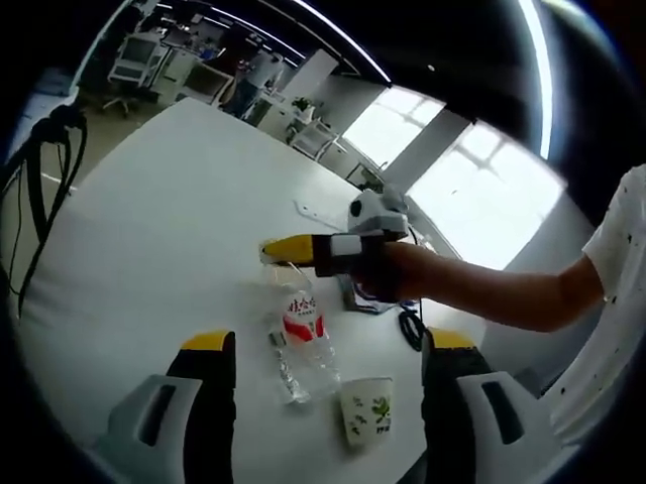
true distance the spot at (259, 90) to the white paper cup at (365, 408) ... 2.94m.
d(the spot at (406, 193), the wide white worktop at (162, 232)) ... 3.16m.
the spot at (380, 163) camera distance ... 3.52m.
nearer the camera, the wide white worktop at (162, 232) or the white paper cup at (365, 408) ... The white paper cup.
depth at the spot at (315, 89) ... 4.93m.
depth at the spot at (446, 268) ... 0.24m.
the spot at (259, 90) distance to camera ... 2.07m.
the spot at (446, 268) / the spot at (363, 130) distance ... 4.52m.
